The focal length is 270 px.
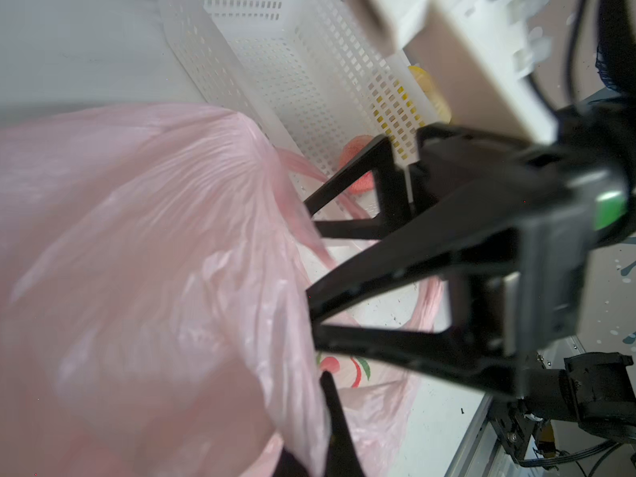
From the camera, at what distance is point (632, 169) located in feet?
0.300

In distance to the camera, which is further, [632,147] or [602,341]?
[602,341]

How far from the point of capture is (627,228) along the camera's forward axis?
97 mm

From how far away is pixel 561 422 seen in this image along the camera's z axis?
39.4cm

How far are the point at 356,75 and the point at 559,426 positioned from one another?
550 millimetres

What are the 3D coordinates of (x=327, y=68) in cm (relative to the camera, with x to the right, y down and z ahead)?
(1.3, -24.0, 40.2)

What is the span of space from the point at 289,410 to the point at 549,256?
0.263 ft

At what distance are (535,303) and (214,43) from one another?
0.807 ft

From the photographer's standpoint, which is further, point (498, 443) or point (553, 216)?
point (498, 443)

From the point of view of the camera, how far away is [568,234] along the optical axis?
0.069m

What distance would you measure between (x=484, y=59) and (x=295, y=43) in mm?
401

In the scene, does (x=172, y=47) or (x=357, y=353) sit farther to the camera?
(x=172, y=47)

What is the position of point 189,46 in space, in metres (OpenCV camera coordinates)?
(-0.129, -0.180, 0.263)

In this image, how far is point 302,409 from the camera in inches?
3.02

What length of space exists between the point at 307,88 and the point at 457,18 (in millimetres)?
349

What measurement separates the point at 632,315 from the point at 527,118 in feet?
2.487

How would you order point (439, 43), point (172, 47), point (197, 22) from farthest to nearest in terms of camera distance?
point (172, 47) → point (197, 22) → point (439, 43)

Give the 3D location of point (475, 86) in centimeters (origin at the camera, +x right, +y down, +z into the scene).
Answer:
(5.5, -5.0, 9.6)

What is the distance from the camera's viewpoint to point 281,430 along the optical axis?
0.072 metres

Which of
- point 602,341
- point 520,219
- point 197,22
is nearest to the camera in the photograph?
point 520,219

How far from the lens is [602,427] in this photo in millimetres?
337

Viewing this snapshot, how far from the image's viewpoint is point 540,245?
69 mm

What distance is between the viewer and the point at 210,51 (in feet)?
0.735
